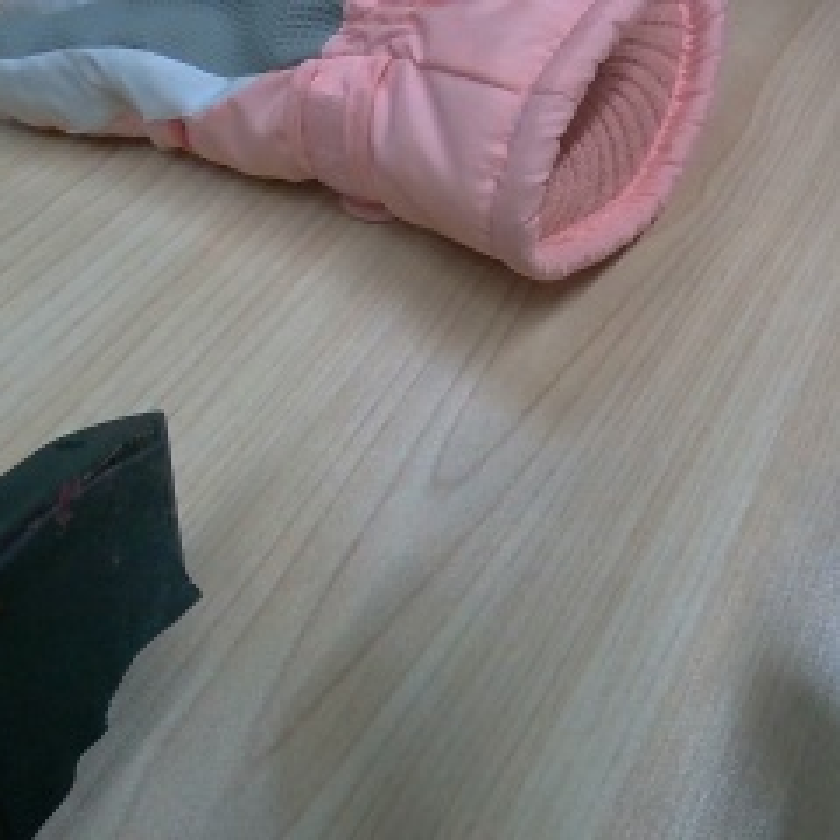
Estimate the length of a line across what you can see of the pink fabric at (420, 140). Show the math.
True size ~ 12.6 cm
Opposite edges: (155, 140), (691, 140)
Apparent size = 691 - 155 = 536 px
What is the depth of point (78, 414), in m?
0.146
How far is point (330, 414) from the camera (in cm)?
14.1
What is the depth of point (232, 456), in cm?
13.8
